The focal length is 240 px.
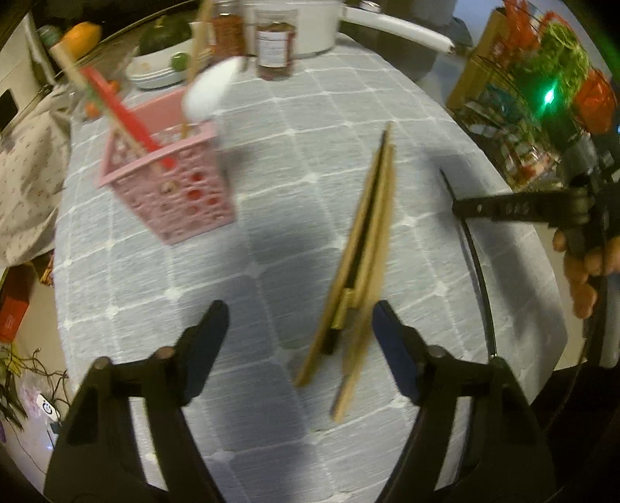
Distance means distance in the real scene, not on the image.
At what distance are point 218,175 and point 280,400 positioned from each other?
0.16 metres

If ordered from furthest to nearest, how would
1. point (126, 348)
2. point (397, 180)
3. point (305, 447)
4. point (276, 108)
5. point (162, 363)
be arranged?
1. point (276, 108)
2. point (397, 180)
3. point (126, 348)
4. point (305, 447)
5. point (162, 363)

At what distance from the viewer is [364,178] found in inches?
8.85

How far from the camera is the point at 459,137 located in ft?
0.87

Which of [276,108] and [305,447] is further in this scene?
[276,108]

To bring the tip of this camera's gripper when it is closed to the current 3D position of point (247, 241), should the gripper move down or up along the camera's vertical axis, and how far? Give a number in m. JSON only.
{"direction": "up", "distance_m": 0.037}

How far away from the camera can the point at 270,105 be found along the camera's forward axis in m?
0.26

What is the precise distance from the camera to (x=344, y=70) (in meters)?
0.31

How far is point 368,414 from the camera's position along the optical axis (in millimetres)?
140

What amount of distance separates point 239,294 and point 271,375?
2.61 inches

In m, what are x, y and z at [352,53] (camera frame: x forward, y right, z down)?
(0.342, 0.101, -0.366)

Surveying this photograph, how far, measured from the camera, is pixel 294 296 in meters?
0.18

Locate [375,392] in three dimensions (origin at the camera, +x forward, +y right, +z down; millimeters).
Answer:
(148, 57, 113)

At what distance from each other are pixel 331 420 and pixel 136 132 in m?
0.25

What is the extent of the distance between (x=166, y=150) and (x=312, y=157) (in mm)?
157

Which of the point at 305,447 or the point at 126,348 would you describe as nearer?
the point at 305,447

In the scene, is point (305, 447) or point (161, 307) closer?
point (305, 447)

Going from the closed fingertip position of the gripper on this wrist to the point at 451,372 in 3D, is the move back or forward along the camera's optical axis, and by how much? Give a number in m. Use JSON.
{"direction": "back", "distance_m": 0.075}

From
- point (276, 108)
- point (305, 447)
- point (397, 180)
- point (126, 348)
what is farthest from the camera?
point (276, 108)

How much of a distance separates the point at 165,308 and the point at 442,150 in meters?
0.35

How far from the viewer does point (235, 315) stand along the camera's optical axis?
0.554 feet

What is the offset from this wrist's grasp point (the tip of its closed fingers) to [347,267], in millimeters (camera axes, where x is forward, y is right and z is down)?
(51, 37, -16)

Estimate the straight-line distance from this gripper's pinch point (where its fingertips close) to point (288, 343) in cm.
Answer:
5.0

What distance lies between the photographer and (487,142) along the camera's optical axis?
395 mm

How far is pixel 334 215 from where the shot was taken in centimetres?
20.6

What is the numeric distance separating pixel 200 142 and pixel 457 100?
3.801ft

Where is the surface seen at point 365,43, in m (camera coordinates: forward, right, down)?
(0.466, 0.183, -0.553)
